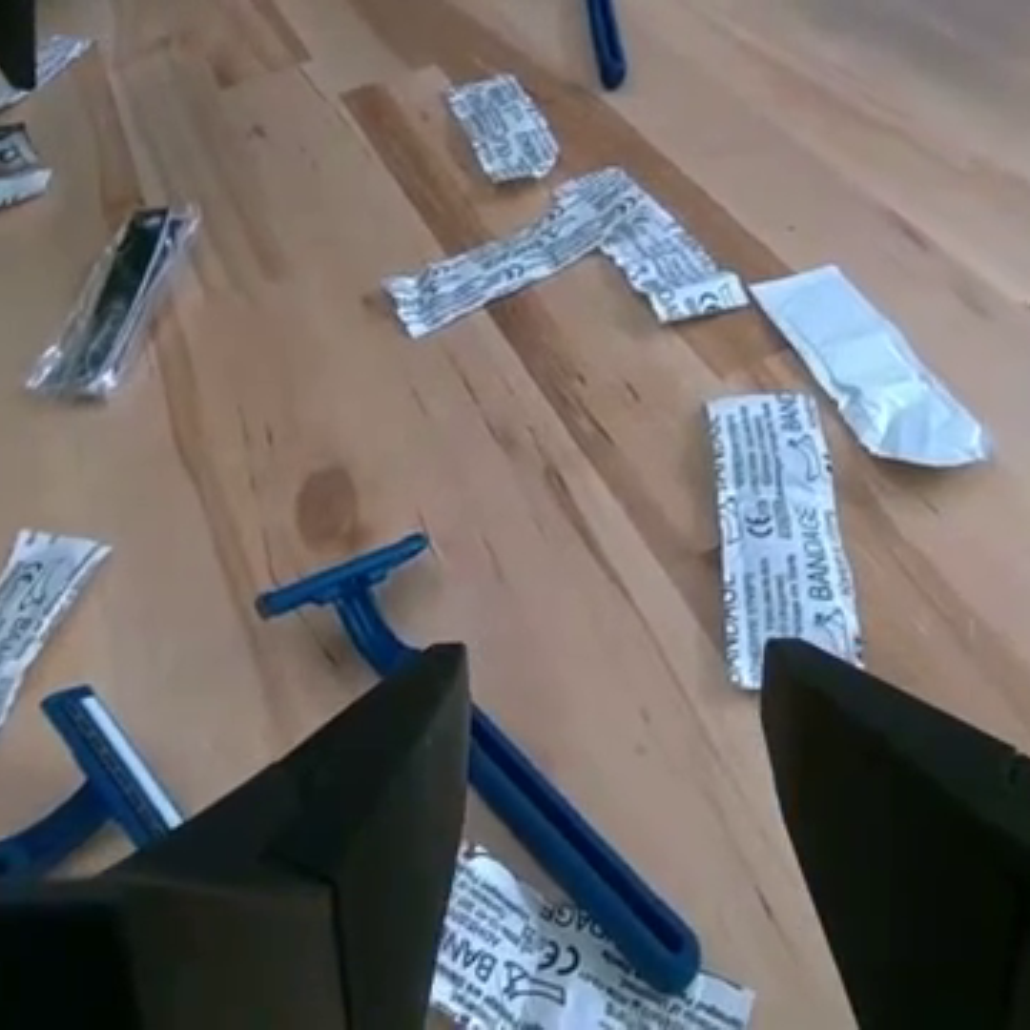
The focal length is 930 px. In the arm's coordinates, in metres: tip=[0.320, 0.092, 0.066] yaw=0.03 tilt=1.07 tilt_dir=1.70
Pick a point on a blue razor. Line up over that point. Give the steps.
Blue razor: at (653, 939)
Going straight down, the gripper lands at: (676, 894)
Error right in the picture ≈ -0.004 m
Error up in the picture ≈ -0.010 m
Picture right, in the arm's axes = (cos(yaw), sin(yaw)) = (cos(0.03), sin(0.03)) = (1.000, 0.030)
Picture up, in the arm's axes = (-sin(yaw), cos(yaw)) = (-0.030, 1.000)
Move = error right * picture right + error up * picture up = -0.004 * (1.000, 0.030) + (-0.010) * (-0.030, 1.000) = (-0.004, -0.010) m
New position = tip + move = (0.320, 0.092) + (-0.004, -0.010) = (0.316, 0.082) m
Length of the move = sqrt((-0.004)^2 + (-0.010)^2) = 0.011 m
Lined up already (within 0.02 m)? 0.011 < 0.02, so yes
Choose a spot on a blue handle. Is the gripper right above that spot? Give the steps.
Blue handle: at (616, 81)
Going straight down, the gripper lands at: (676, 894)
Error right in the picture ≈ 0.005 m (measured in the arm's xy plane; from this camera angle, the point appears left of the landing spot)
Error up in the picture ≈ 0.308 m
Picture right, in the arm's axes = (cos(yaw), sin(yaw)) = (cos(0.03), sin(0.03)) = (1.000, 0.030)
Picture up, in the arm's axes = (-sin(yaw), cos(yaw)) = (-0.030, 1.000)
Move = error right * picture right + error up * picture up = 0.005 * (1.000, 0.030) + 0.308 * (-0.030, 1.000) = (-0.004, 0.308) m
New position = tip + move = (0.320, 0.092) + (-0.004, 0.308) = (0.316, 0.400) m
Length of the move = sqrt((-0.004)^2 + 0.308^2) = 0.308 m
Lined up (within 0.02 m)? 0.308 >= 0.02, so no
